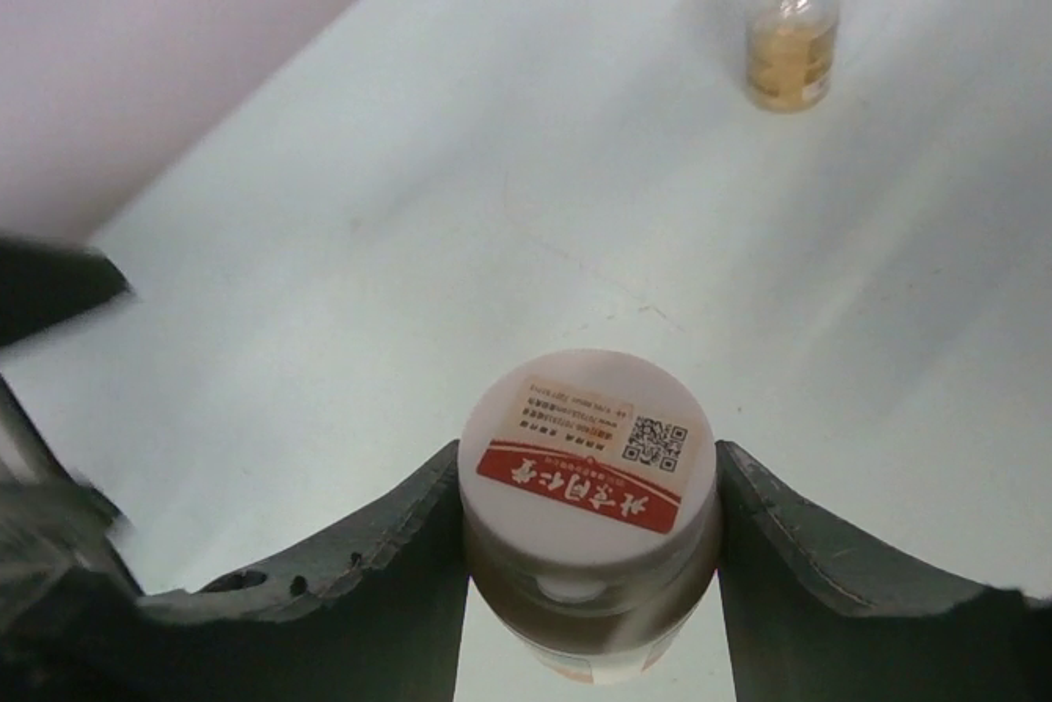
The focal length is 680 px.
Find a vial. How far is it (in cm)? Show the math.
Location: (789, 55)
Edges: (748, 56), (832, 56)
Span in the image = 832 - 748 = 84 px
Physical span: about 4.7 cm
Distance = focal length * physical span / span in the image = 680 * 4.7 / 84 = 38.0 cm
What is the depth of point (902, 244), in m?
0.367
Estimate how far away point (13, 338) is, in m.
0.163
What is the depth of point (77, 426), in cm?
43.2
